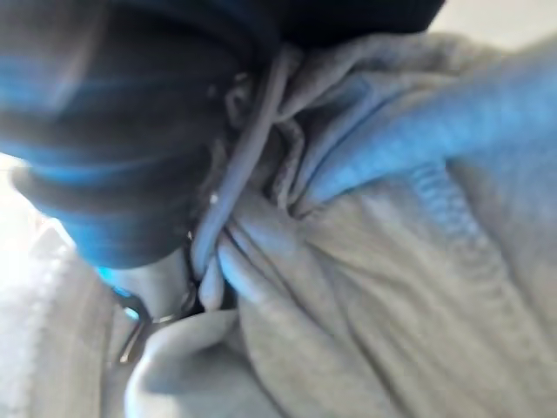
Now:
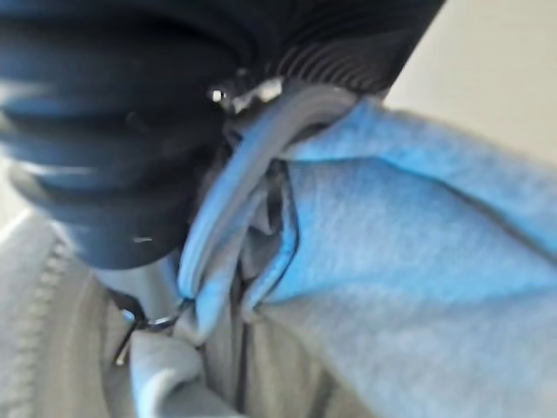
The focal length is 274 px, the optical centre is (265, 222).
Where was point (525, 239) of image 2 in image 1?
out of view
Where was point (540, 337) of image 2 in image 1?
out of view
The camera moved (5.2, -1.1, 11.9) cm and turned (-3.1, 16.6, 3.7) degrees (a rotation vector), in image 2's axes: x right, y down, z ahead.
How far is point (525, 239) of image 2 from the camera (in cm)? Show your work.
Match in image 1: out of view, so can't triangulate
Depth by eye ≈ 8.5 cm
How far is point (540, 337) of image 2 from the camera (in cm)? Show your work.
Match in image 1: out of view, so can't triangulate
Depth by eye ≈ 8.4 cm
